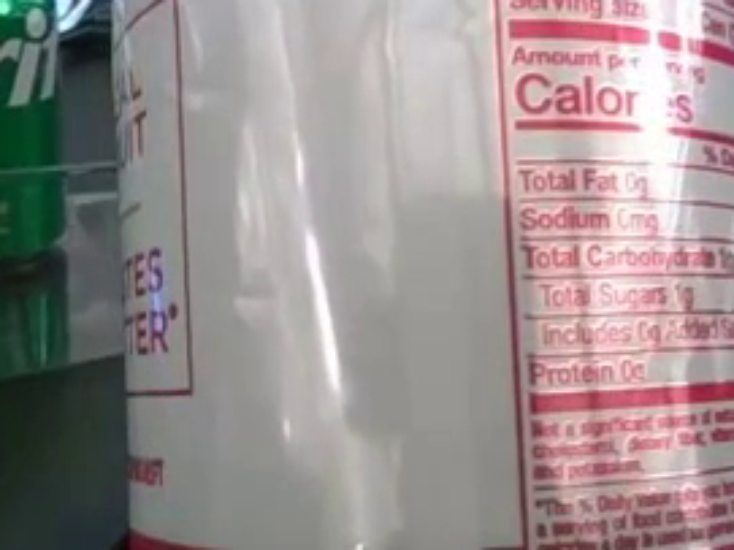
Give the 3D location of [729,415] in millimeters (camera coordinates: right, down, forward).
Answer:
(30, 12, 71)

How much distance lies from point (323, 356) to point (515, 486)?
0.69 inches

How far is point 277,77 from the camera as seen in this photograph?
0.239 ft

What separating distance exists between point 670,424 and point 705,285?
0.012 meters

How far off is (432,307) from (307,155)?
0.052 ft

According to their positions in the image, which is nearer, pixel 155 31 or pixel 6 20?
pixel 155 31

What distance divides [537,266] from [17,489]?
0.258m

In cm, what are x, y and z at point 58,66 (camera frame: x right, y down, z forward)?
(-12.7, -8.5, 37.0)

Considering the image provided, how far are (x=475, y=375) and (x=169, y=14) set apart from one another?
42 millimetres

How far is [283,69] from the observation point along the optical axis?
7.3 centimetres

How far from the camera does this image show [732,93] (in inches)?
3.10

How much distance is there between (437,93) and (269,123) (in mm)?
14

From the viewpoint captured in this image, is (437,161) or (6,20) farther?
(6,20)

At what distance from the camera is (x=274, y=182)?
71mm

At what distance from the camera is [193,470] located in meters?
0.072

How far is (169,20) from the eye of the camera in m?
0.080

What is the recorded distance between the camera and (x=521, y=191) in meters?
0.068

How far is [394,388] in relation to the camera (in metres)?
0.066

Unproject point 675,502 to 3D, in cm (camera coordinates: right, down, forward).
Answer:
(2.4, 1.8, 6.6)

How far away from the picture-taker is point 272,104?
0.073 metres
